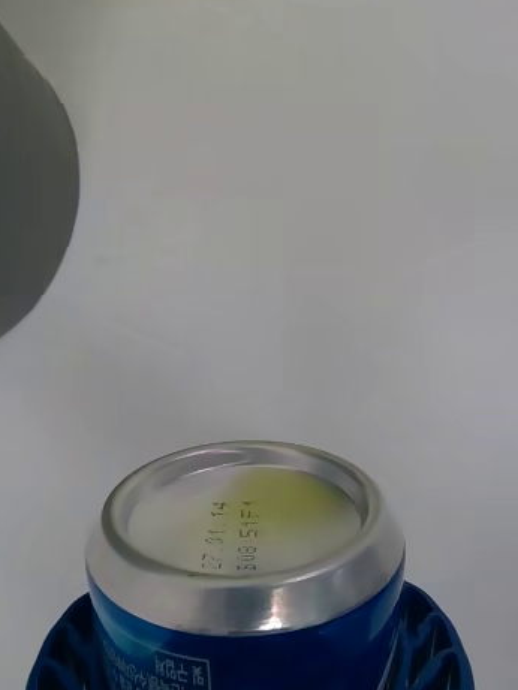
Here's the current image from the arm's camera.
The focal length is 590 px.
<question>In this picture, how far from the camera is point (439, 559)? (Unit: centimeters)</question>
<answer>21.4 cm.</answer>
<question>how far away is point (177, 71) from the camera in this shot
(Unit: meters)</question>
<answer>0.272 m.</answer>
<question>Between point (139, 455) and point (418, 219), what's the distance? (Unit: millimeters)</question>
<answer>150 mm.</answer>
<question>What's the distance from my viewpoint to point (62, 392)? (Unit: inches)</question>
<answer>10.3 in.</answer>
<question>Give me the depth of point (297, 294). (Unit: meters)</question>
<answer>0.244 m.</answer>
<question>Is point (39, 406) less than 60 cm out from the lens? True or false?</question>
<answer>True.</answer>
